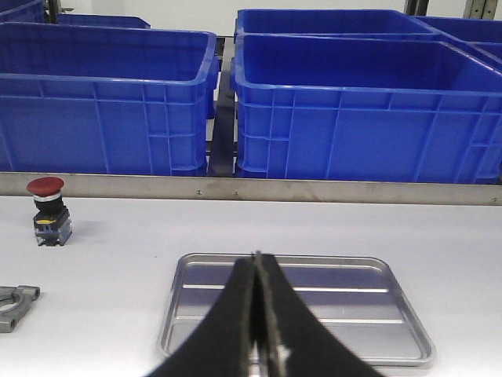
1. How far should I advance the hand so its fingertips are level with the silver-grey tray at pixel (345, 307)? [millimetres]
Around 220 millimetres.
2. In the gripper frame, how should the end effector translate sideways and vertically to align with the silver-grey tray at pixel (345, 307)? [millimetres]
Right: 92 millimetres / down: 184 millimetres.
